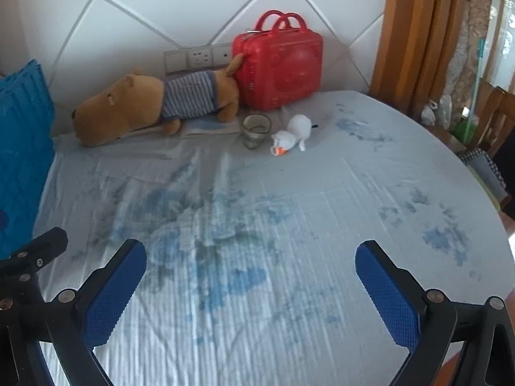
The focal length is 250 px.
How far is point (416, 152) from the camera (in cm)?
64.1
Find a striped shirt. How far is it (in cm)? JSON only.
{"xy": [191, 96], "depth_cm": 65.6}
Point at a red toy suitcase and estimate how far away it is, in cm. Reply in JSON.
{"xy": [276, 72], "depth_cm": 67.8}
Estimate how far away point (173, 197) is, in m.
0.521
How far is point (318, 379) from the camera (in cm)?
26.1
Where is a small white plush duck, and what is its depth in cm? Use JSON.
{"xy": [294, 133], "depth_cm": 63.7}
